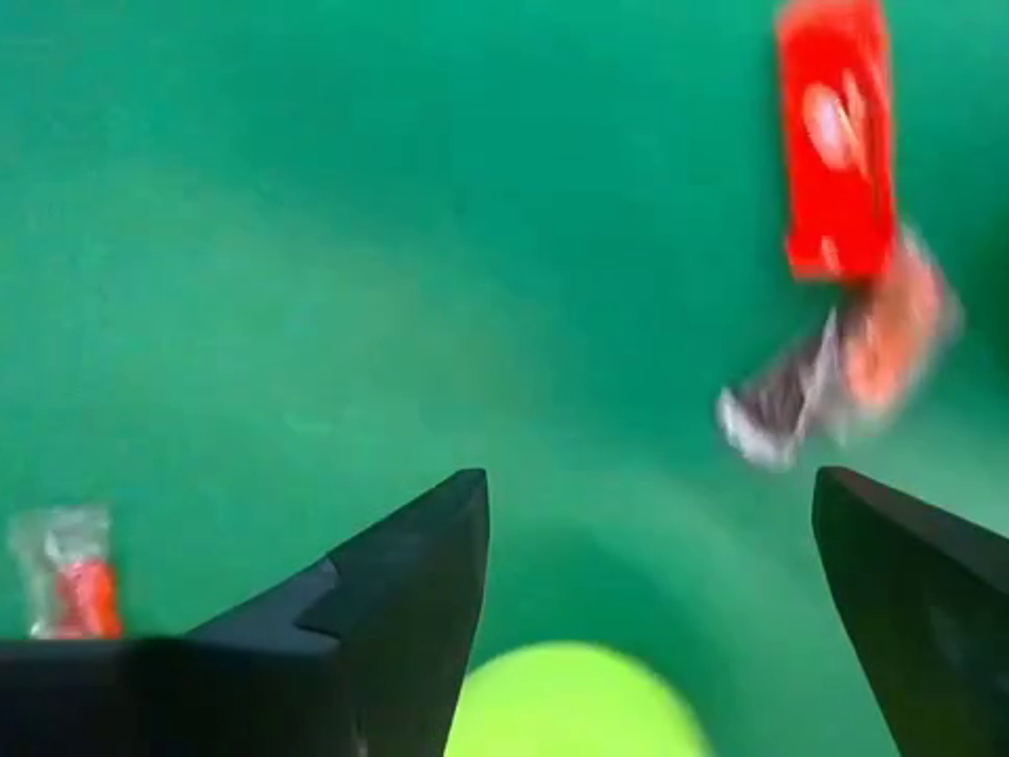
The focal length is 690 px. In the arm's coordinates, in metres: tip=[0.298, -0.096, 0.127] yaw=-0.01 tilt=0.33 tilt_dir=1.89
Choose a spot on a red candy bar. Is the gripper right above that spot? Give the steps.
Red candy bar: pixel (835, 137)
Spot straight below the gripper: (671, 415)
Error right in the image ≈ 0.052 m
Error up in the image ≈ 0.093 m
Image right, in the arm's axes = (cos(yaw), sin(yaw)) = (cos(-0.01), sin(-0.01)) = (1.000, -0.010)
Image up, in the arm's axes = (-sin(yaw), cos(yaw)) = (0.010, 1.000)
Move = error right · image right + error up · image up = 0.052 · (1.000, -0.010) + 0.093 · (0.010, 1.000) = (0.053, 0.092) m
New position = tip + move = (0.298, -0.096) + (0.053, 0.092) = (0.351, -0.004) m
Length of the move = √(0.053² + 0.092²) = 0.106 m
Lined up (within 0.02 m)? 0.106 ≥ 0.02, so no
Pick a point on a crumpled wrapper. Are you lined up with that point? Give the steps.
Crumpled wrapper: pixel (839, 369)
Spot straight below the gripper: (671, 415)
Error right in the image ≈ 0.057 m
Error up in the image ≈ 0.017 m
Image right, in the arm's axes = (cos(yaw), sin(yaw)) = (cos(-0.01), sin(-0.01)) = (1.000, -0.010)
Image up, in the arm's axes = (-sin(yaw), cos(yaw)) = (0.010, 1.000)
Move = error right · image right + error up · image up = 0.057 · (1.000, -0.010) + 0.017 · (0.010, 1.000) = (0.057, 0.016) m
New position = tip + move = (0.298, -0.096) + (0.057, 0.016) = (0.355, -0.080) m
Length of the move = √(0.057² + 0.016²) = 0.059 m
Lined up (within 0.02 m)? 0.059 ≥ 0.02, so no
